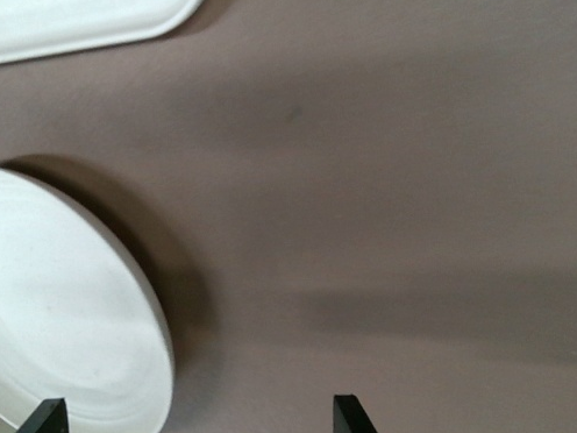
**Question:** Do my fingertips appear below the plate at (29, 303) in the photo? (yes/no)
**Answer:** Yes

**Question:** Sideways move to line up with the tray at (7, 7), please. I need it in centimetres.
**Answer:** 9.0 centimetres to the left

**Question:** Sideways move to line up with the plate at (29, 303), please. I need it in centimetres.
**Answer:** 11.8 centimetres to the left

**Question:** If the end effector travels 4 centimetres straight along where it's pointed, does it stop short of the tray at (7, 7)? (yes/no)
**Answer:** Yes

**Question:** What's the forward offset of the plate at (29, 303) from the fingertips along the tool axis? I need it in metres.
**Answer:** Approximately 0.128 metres

